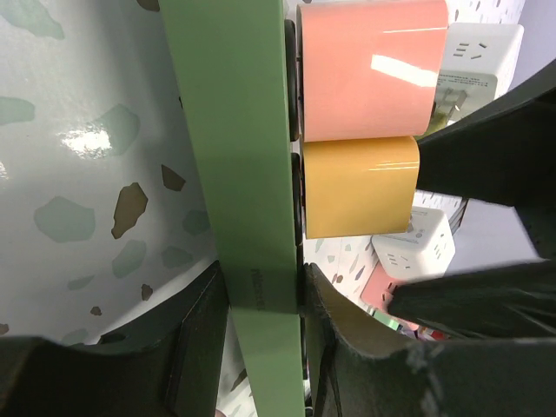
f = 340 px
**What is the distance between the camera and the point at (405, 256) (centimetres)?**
Looks like 31.2 centimetres.

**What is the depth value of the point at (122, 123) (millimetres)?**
Looks like 108 millimetres.

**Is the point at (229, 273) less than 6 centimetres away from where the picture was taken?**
No

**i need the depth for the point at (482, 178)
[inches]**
6.5 inches.

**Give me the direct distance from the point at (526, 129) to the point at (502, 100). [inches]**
Straight line: 0.6 inches.

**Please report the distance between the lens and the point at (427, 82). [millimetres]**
I'd say 105 millimetres.

